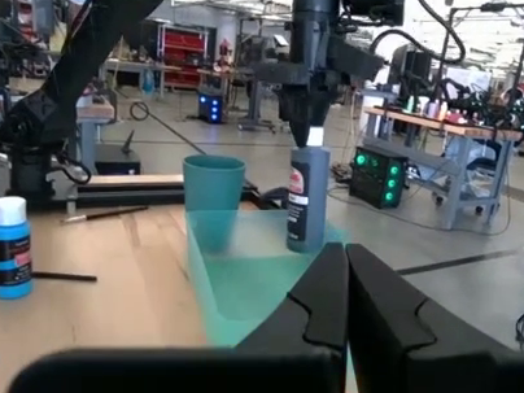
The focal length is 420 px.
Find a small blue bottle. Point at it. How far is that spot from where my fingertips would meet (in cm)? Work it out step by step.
Where the fingertips would meet: at (349, 261), depth ≈ 10.9 cm
Small blue bottle: at (8, 227), depth ≈ 40.5 cm
Forward = object depth - fingertip depth = 40.5 - 10.9 = 29.6 cm
Right of the fingertips ≈ -30.1 cm
Down from the fingertips ≈ 1.8 cm
Straight-line distance = √(forward² + right² + down²) = √(29.6² + (-30.1)² + 1.8²) = 42.3 cm
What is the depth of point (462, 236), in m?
3.323
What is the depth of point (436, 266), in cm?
269.7
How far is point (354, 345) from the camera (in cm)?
8.9
